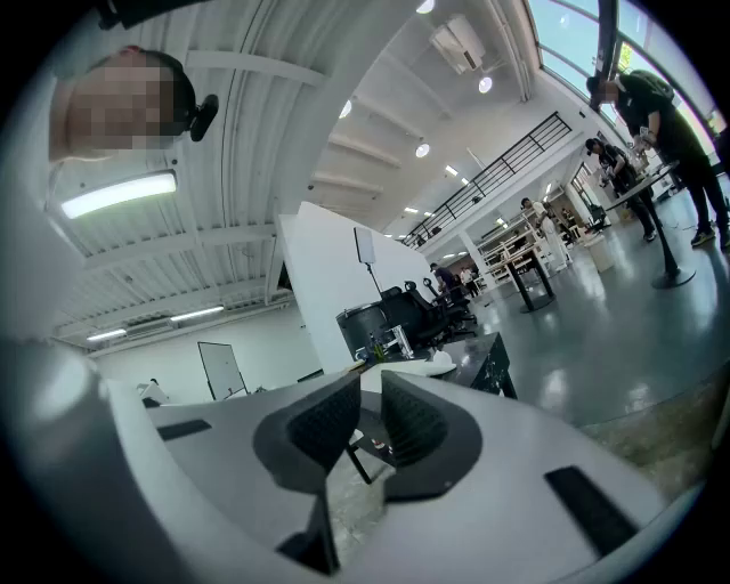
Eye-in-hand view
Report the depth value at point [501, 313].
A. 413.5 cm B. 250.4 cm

B

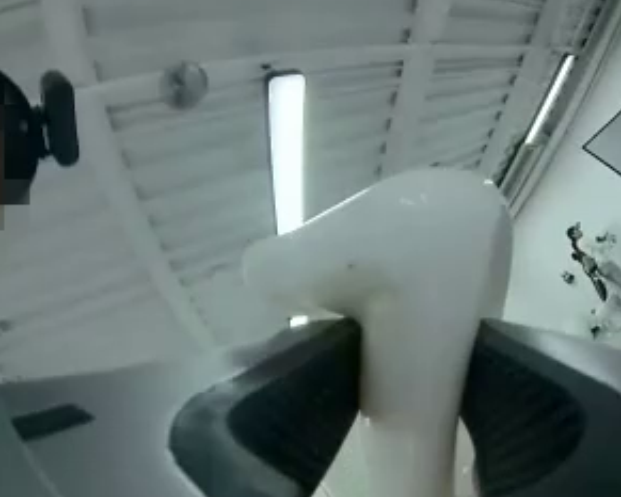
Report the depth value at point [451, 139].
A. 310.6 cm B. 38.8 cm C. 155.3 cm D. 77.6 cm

A

